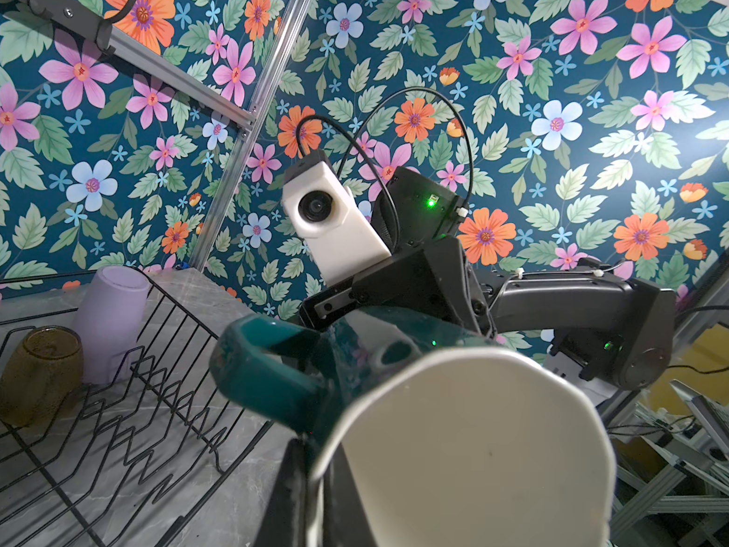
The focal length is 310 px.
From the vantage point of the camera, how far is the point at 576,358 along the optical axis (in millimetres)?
437

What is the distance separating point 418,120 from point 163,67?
1.706 feet

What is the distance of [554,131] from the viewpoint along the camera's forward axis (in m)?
0.709

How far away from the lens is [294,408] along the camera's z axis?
0.280ft

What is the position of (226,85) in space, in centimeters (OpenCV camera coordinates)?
(-30.5, -38.3, 64.8)

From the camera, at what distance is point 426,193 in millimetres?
273

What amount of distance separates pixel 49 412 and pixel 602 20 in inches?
41.20

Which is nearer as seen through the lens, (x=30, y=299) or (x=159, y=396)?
(x=159, y=396)

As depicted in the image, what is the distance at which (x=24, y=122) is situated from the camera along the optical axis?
352 mm

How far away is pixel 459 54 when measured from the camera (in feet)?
2.337

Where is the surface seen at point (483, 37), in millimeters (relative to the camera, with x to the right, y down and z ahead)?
(239, -459, 702)

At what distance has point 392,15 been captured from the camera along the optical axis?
0.718 meters

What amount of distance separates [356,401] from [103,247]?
0.706m

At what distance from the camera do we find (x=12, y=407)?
269 mm

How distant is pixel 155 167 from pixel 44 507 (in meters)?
0.543

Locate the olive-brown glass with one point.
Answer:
(39, 375)

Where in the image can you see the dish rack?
[115,420]

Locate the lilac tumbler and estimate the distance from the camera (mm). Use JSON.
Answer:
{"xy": [111, 318], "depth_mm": 341}

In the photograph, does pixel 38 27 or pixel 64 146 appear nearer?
pixel 38 27

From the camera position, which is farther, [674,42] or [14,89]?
[674,42]
